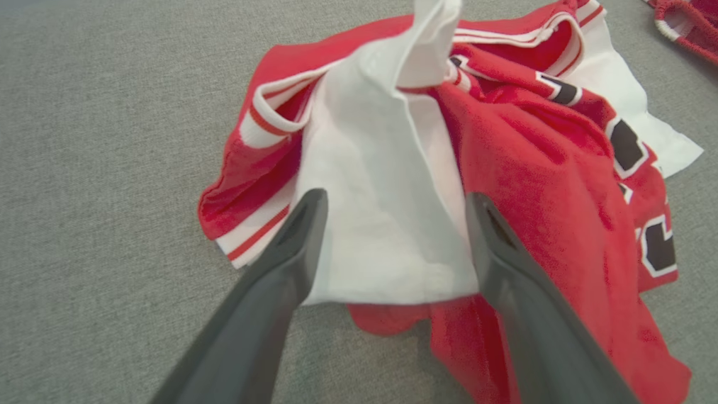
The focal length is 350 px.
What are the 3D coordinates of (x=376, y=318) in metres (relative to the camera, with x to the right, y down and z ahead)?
(0.007, 0.048, 0.146)

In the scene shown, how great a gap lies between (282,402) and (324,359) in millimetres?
22

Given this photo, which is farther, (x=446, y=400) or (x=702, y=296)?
(x=702, y=296)

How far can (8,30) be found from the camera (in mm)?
245

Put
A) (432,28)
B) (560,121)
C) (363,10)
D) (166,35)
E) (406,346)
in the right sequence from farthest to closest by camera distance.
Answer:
(363,10), (166,35), (406,346), (560,121), (432,28)

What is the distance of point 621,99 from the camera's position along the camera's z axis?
0.202 metres

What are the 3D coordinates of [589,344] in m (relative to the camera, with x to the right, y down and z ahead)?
(0.041, 0.026, 0.059)

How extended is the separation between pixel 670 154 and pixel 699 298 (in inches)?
3.34

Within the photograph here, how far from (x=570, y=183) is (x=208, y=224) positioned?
0.443 feet

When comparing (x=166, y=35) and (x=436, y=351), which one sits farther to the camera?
(x=166, y=35)

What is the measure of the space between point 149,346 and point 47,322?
0.046 m

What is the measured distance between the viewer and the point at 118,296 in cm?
15.7

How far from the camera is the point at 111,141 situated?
192 mm

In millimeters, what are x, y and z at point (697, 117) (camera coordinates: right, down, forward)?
(245, -61, 221)

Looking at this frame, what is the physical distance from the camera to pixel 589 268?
89 mm

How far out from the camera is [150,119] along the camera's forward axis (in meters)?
0.200

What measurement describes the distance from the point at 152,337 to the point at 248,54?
0.174 m

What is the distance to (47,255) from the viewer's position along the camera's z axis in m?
0.163

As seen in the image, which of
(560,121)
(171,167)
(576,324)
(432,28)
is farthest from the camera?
(171,167)

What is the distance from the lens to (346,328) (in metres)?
0.154

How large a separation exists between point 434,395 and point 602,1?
356 mm

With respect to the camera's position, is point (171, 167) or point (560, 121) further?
point (171, 167)

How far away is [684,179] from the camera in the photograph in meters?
0.197
